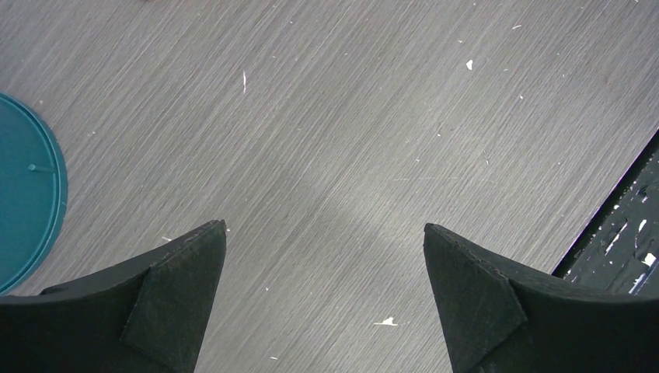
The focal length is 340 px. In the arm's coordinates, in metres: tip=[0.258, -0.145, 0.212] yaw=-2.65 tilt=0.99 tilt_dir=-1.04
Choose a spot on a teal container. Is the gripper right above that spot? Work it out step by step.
Teal container: pixel (33, 169)
Spot straight below the gripper: (339, 228)
Offset right in the picture ≈ -0.307 m
Offset up in the picture ≈ 0.060 m
Picture right, in the arm's axes = (cos(yaw), sin(yaw)) = (cos(-2.65), sin(-2.65)) = (-0.882, -0.472)
Picture up, in the arm's axes = (-sin(yaw), cos(yaw)) = (0.472, -0.882)
Move = offset right × picture right + offset up × picture up = -0.307 × (-0.882, -0.472) + 0.060 × (0.472, -0.882) = (0.299, 0.092) m
Goal = tip + move = (0.258, -0.145) + (0.299, 0.092) = (0.557, -0.053) m
Distance to move = √(0.299² + 0.092²) = 0.313 m
Lined up (within 0.02 m)? 0.313 ≥ 0.02, so no
